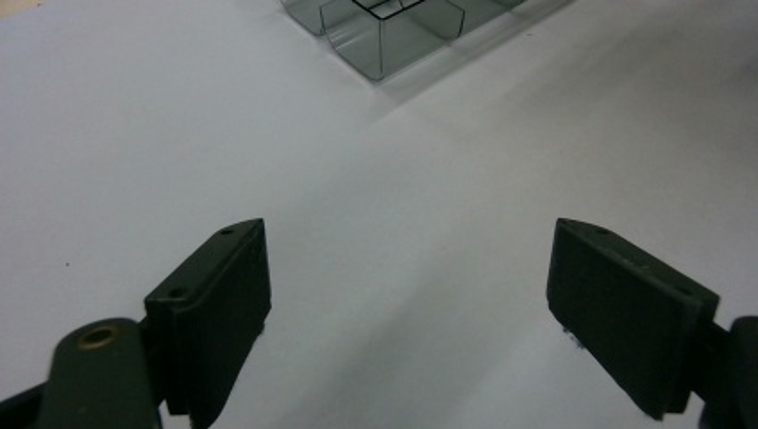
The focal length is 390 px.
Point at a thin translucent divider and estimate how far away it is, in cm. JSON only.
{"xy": [383, 31], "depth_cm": 19.9}
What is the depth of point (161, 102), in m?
0.231
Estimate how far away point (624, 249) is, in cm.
7.5
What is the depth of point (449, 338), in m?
0.152
